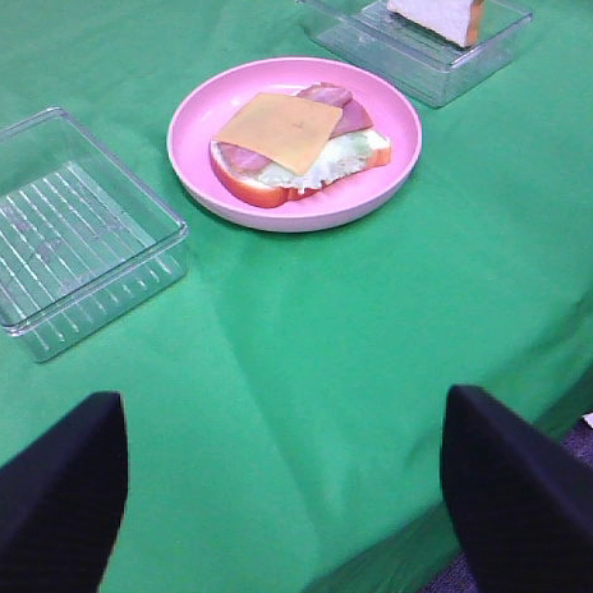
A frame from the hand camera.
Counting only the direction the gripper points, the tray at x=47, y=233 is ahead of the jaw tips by 375mm.
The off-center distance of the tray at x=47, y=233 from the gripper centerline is 178mm to the left.
